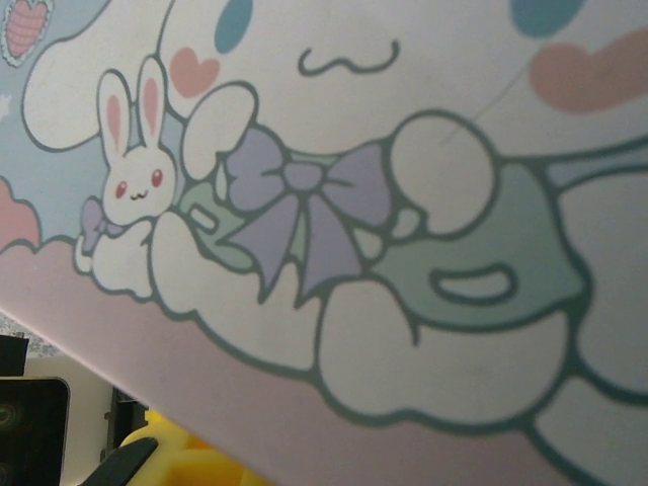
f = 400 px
what depth is the spot at (366, 454) at
Roughly is fine. -> around 5 cm
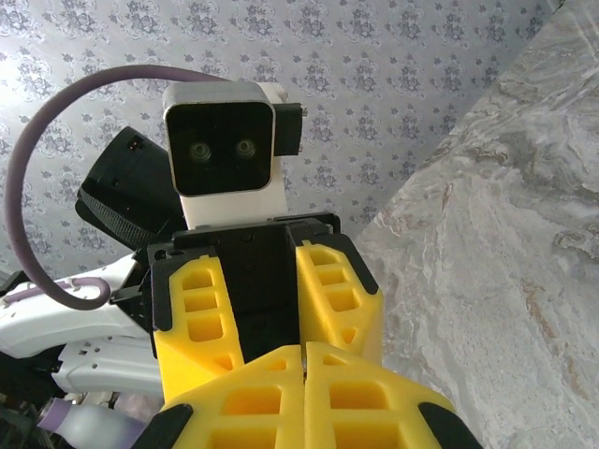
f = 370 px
what depth is the spot at (538, 318) at
Roughly is fine. -> around 34 cm
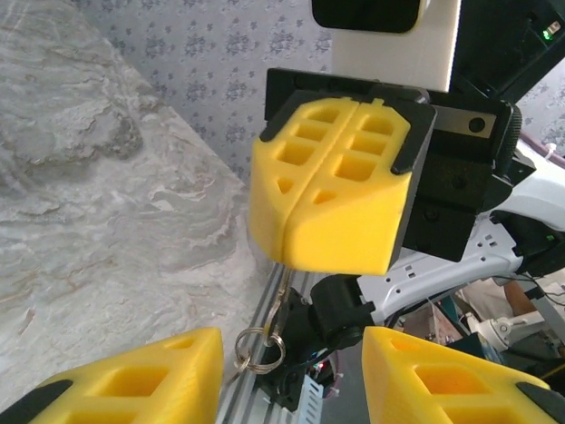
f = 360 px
what depth is the spot at (241, 247) at
Roughly is fine. -> around 60 cm
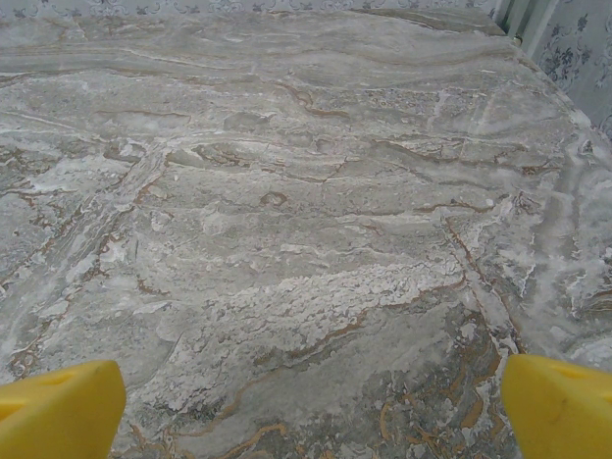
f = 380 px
what depth is the spot at (504, 170) at
Roughly is fine. -> around 24 cm
